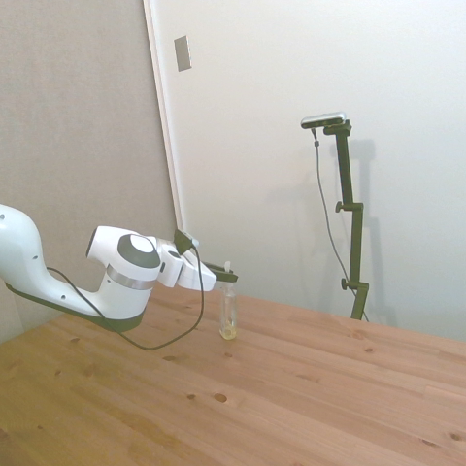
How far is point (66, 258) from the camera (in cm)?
57.1
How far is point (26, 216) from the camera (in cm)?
51.2
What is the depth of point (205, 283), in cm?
78.5
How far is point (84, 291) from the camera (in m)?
0.613
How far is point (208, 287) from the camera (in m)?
0.789
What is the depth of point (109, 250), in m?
0.741
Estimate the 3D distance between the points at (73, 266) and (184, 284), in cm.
25.8
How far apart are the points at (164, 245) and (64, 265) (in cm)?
20.4
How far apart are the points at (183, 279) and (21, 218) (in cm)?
35.4
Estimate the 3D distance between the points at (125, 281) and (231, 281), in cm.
31.5
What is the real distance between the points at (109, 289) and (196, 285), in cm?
20.3
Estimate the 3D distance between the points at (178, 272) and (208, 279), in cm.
6.5
